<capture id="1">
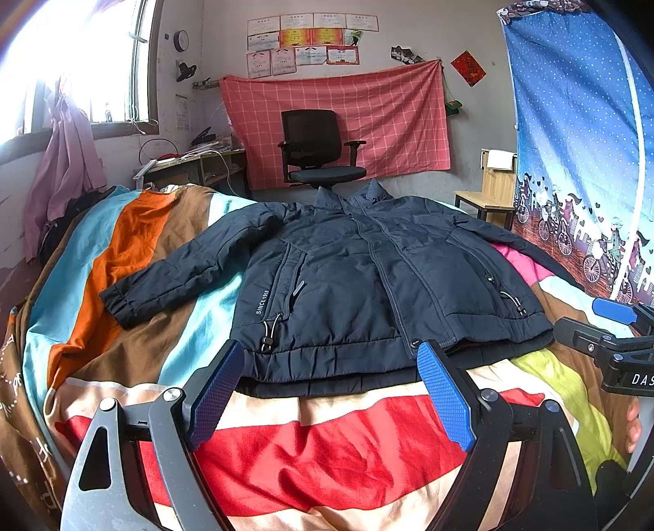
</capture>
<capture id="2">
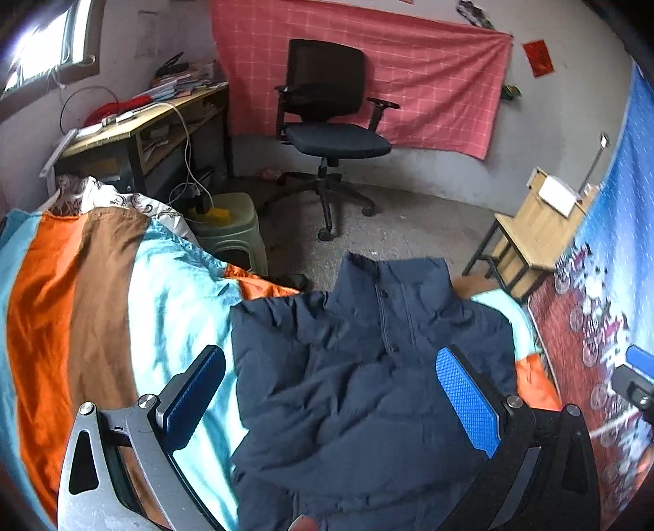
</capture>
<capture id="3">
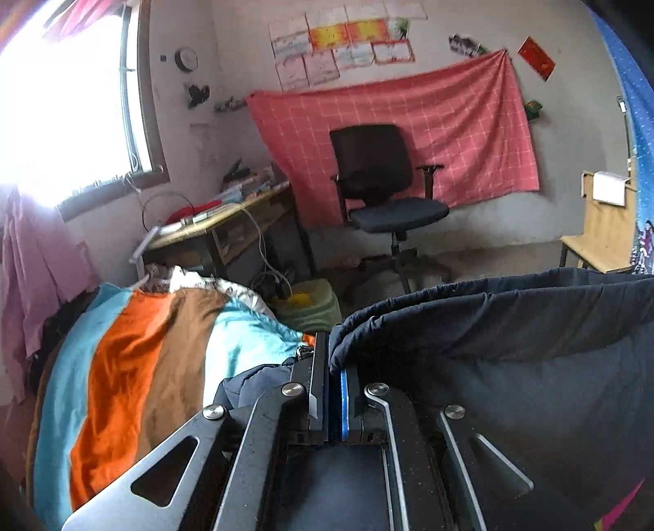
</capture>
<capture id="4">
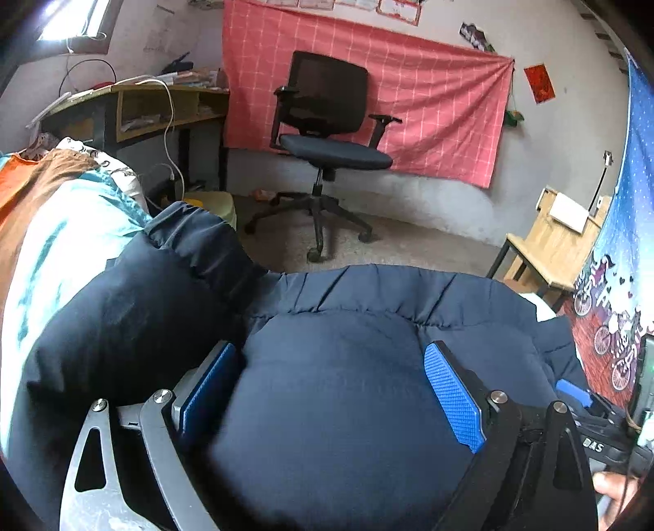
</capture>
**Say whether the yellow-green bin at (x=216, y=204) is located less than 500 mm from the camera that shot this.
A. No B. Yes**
A

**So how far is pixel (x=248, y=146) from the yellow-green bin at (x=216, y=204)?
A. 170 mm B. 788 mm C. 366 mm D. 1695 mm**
B

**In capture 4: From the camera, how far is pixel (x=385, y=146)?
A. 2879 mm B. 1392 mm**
B

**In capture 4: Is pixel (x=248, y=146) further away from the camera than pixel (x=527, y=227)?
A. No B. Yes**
A

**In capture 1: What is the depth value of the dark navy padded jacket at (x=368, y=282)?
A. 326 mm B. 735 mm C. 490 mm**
A

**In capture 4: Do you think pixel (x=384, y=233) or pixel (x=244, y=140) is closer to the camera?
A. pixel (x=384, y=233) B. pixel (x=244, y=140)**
B

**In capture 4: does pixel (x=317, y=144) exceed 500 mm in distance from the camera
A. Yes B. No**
A

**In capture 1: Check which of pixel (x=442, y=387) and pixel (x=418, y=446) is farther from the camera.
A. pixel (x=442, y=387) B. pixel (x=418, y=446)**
B

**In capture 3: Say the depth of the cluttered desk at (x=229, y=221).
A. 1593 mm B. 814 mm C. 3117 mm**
B

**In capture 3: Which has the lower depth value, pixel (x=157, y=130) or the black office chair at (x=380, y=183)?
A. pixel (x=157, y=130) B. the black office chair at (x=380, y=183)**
A

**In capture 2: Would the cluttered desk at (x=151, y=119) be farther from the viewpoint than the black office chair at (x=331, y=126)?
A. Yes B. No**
B

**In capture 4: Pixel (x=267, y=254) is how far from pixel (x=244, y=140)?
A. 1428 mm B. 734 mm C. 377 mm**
B

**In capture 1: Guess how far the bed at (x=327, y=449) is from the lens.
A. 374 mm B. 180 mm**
B

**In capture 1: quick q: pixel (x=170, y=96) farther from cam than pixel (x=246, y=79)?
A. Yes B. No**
B

